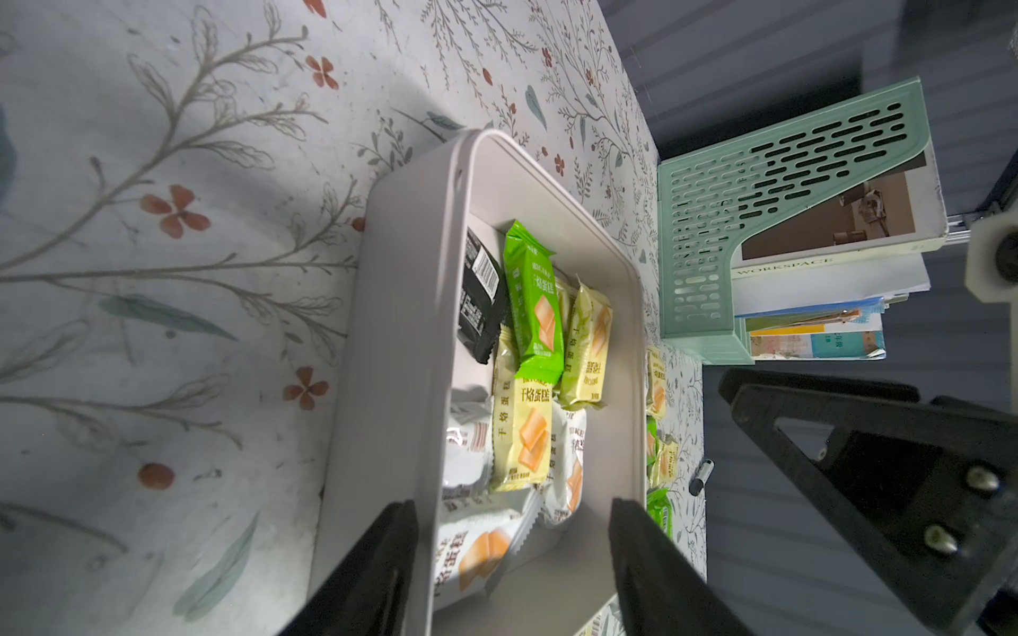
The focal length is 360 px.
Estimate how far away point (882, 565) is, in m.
0.125
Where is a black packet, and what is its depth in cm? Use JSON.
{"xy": [485, 288], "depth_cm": 19.1}
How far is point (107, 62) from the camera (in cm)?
9.4
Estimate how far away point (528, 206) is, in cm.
18.6
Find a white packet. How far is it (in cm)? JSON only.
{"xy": [563, 486], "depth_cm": 22.1}
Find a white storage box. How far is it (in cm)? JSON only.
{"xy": [390, 475], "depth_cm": 10.9}
